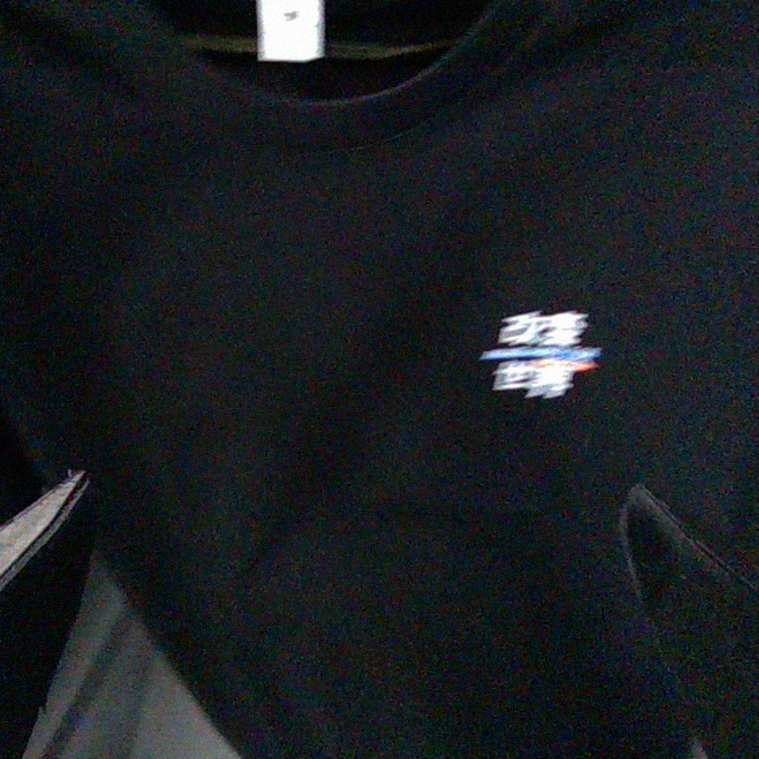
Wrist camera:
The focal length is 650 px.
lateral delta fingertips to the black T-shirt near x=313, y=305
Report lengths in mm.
Estimate: 3 mm to the left.
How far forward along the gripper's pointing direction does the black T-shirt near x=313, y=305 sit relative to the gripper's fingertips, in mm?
144 mm from the fingertips.
